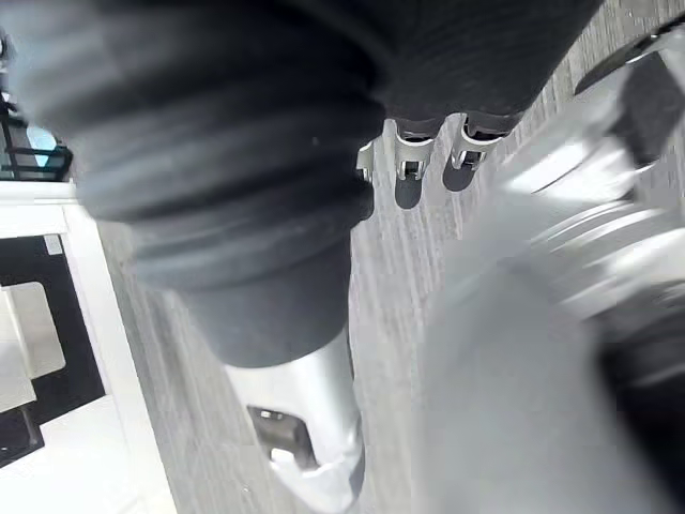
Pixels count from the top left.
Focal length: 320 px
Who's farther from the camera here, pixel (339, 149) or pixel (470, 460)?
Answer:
Pixel (470, 460)
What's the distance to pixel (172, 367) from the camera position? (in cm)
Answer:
102.9 cm
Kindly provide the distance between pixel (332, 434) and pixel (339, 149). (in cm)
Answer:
6.6 cm
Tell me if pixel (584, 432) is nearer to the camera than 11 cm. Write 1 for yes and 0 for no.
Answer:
0
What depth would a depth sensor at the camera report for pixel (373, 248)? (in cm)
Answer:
66.3 cm
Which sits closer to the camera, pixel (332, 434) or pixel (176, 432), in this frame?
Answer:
Pixel (332, 434)
